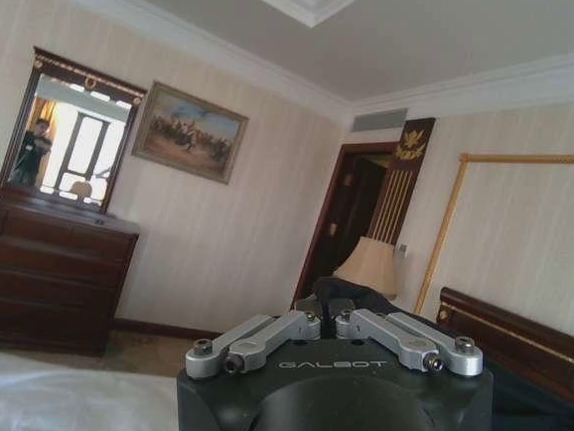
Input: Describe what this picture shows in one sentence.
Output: A black and silver gripper is seen in a tilted view of a room with pale walls, a dark wooden dresser with a mirror, a framed painting and a lampshade.
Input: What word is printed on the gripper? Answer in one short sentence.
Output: The word on the gripper is GALBOT.
Input: For this image, determine the depth of the spot at [213, 271]. (in m)
Output: 3.41
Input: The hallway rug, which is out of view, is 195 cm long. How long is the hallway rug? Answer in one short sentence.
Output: The hallway rug is 195 cm long.
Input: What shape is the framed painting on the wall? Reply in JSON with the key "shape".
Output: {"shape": "rectangle"}
